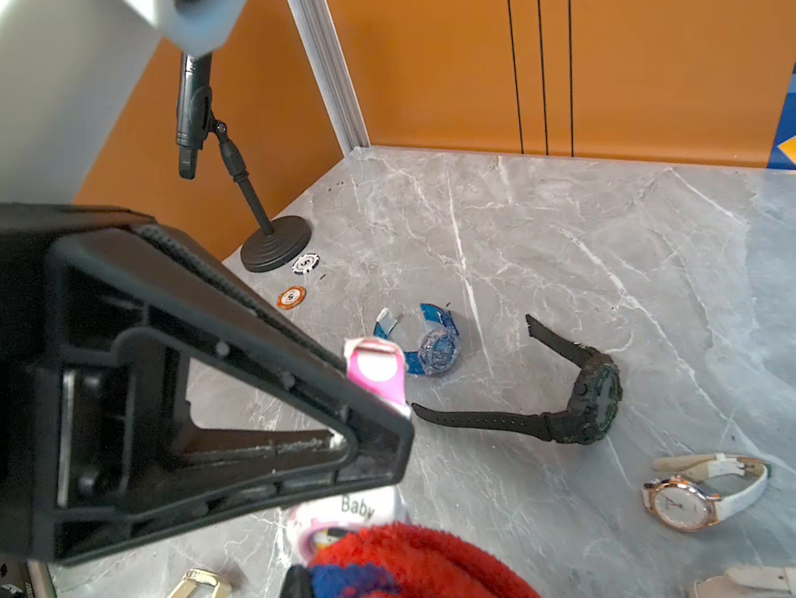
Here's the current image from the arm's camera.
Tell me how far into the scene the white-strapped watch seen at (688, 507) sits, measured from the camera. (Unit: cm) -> ~25.9 centimetres
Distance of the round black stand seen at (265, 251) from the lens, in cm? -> ~65.6 centimetres
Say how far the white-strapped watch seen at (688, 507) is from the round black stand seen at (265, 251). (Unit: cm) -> ~55.8 centimetres
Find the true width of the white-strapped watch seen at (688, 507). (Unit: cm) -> ~4.2 centimetres
